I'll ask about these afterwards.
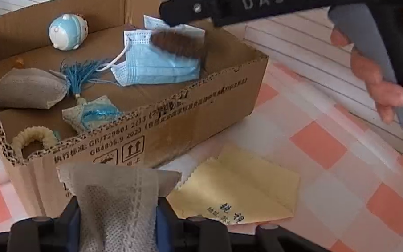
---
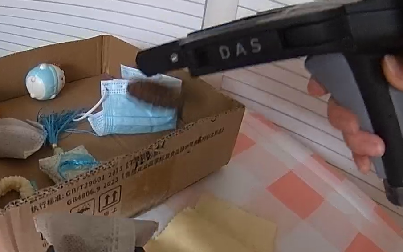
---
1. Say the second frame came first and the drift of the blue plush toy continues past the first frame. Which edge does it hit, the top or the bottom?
The top.
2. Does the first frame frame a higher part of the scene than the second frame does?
No.
